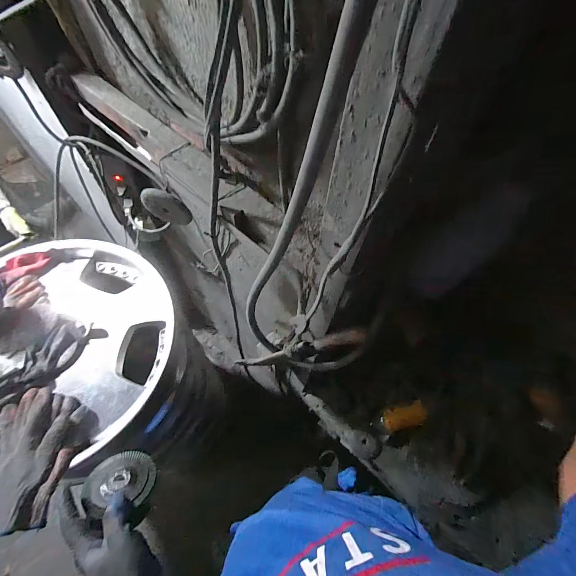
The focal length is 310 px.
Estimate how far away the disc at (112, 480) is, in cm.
46.7
